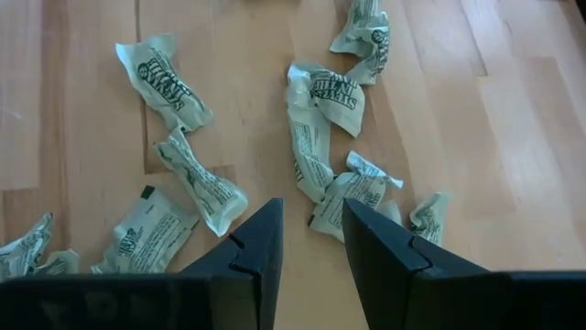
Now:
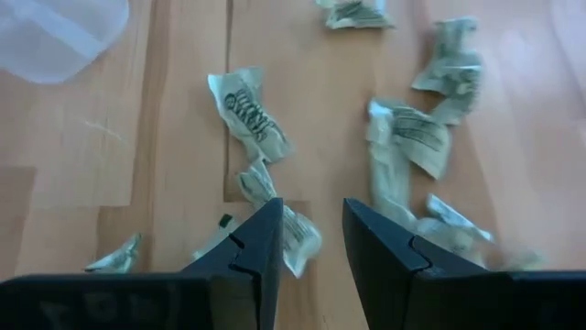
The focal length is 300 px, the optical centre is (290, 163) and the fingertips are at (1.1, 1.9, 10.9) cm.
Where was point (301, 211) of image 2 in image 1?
[224, 175]
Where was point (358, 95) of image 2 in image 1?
[277, 61]
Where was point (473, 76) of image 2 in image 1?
[382, 37]
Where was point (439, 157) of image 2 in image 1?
[356, 115]
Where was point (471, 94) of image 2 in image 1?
[381, 54]
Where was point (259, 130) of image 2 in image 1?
[176, 99]
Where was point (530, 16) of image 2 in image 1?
out of view
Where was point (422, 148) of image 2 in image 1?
[339, 107]
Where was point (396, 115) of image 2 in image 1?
[314, 77]
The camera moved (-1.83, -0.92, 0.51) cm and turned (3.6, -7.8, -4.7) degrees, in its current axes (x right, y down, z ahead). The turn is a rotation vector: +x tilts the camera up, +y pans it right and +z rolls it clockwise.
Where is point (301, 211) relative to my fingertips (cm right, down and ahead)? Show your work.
Same point in image 1: (224, 175)
Lens distortion: small
Without the rotation = (224, 175) rotated by (-3.6, 7.8, 4.7) degrees = (264, 190)
Disparity in x = 264 - 301 = -37 px
Pixels from centre = 264 - 290 = -26 px
Depth = (focal length * move right - pixels from centre * move ahead) / disparity = (300 * (-1.83) - (-26) * 0.51) / (-37) = (-549 - (-13.26)) / (-37) = -535.74 / (-37) = 14.5 cm
Right of the camera = (x - centre x) * depth / focal length = (301 - 290) * 14.5 / 300 = 0.5 cm
Down from the camera = (y - centre y) * depth / focal length = (211 - 163) * 14.5 / 300 = 2.3 cm
From the fingertips = (right, down, depth) - fingertips = (0.5, 2.3, 14.5) - (1.1, 1.9, 10.9) = (-0.6, 0.4, 3.6) cm
Between the fingers? no
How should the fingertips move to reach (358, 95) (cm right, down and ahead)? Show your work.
Same point in image 1: (277, 61)
Lens distortion: small
Without the rotation = (277, 61) rotated by (-3.6, 7.8, 4.7) degrees = (325, 82)
Disparity in x = 325 - 358 = -33 px
Pixels from centre = 325 - 290 = 35 px
Depth = (focal length * move right - pixels from centre * move ahead) / disparity = (300 * (-1.83) - 35 * 0.51) / (-33) = (-549 - 17.85) / (-33) = -566.85 / (-33) = 17.2 cm
Right of the camera = (x - centre x) * depth / focal length = (358 - 290) * 17.2 / 300 = 3.9 cm
Down from the camera = (y - centre y) * depth / focal length = (95 - 163) * 17.2 / 300 = -3.9 cm
From the fingertips = (right, down, depth) - fingertips = (3.9, -3.9, 17.2) - (1.1, 1.9, 10.9) = (2.8, -5.8, 6.3) cm
Between the fingers? no
